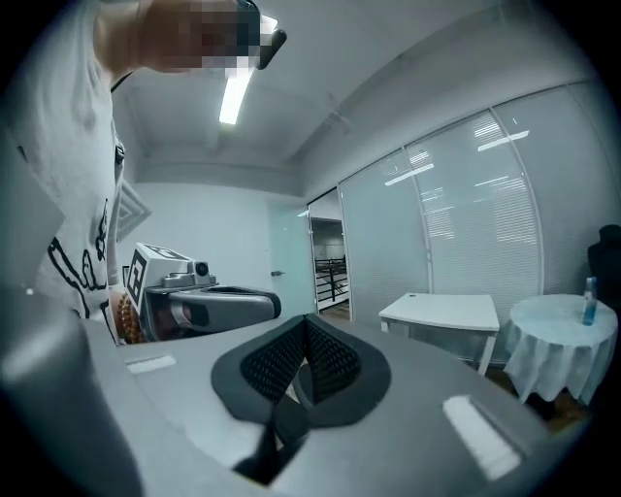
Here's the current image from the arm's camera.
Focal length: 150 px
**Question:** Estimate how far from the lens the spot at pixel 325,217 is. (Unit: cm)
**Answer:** Somewhere near 305.5 cm.

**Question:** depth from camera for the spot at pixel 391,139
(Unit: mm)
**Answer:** 1602 mm.

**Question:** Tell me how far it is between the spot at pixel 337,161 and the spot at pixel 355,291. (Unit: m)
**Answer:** Straight line: 2.302 m.

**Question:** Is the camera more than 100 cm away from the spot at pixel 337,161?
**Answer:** yes

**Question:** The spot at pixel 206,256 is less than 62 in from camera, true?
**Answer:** no

